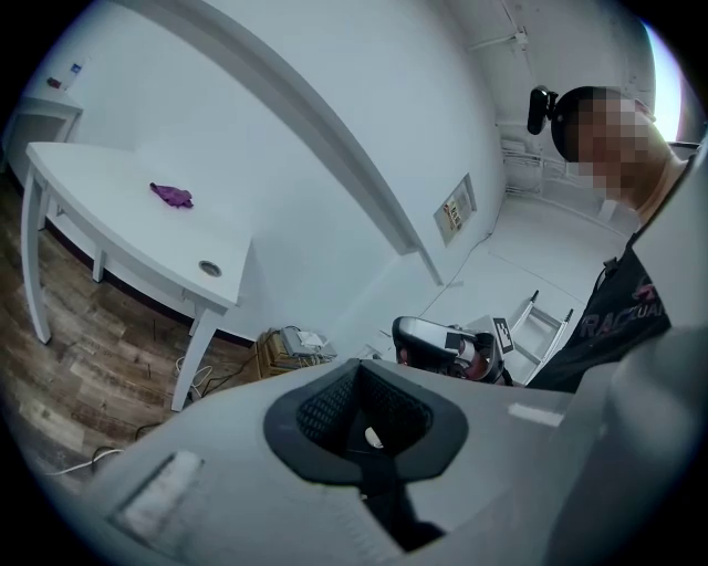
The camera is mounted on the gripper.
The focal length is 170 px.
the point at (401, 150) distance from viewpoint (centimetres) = 77.7
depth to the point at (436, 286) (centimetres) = 163.9
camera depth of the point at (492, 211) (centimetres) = 151.8
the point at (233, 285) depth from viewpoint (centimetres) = 38.5
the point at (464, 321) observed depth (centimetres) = 138.6
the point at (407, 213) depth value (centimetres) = 99.4
